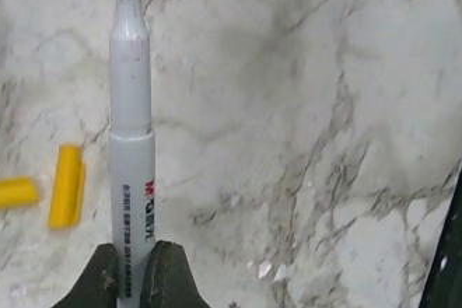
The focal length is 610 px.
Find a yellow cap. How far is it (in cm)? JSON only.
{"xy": [69, 167], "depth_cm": 30.0}
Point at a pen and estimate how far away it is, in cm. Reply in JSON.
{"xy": [130, 133], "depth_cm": 12.5}
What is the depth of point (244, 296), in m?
0.306
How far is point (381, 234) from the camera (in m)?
0.322
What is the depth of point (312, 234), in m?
0.318
